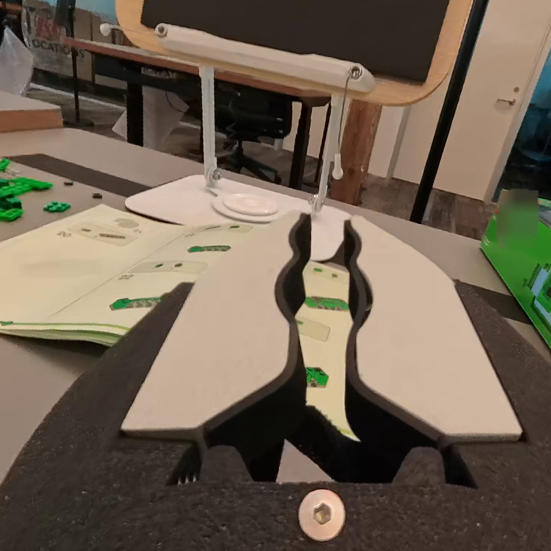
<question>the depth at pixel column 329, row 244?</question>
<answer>The camera is 39.4 cm from pixel column 329, row 244.</answer>
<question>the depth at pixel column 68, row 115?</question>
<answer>The camera is 381.5 cm from pixel column 68, row 115.</answer>
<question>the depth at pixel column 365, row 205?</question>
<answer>The camera is 274.8 cm from pixel column 365, row 205.</answer>
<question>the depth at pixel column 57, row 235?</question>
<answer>The camera is 34.2 cm from pixel column 57, row 235.</answer>
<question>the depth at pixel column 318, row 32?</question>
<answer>The camera is 32.8 cm from pixel column 318, row 32.</answer>
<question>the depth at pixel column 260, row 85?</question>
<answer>The camera is 157.7 cm from pixel column 260, row 85.</answer>
